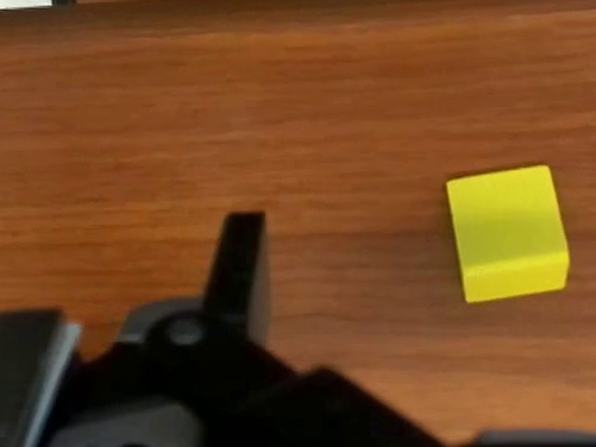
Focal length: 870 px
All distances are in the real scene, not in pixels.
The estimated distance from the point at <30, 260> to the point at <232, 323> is 0.166 meters.
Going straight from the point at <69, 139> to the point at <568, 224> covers 0.146 meters.
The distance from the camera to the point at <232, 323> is 0.121 meters.
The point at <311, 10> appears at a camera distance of 0.244 meters.
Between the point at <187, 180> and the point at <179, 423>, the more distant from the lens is the point at <187, 180>.
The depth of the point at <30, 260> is 0.271 meters.
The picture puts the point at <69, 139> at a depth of 0.255 meters.
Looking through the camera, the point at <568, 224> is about 0.249 meters away.
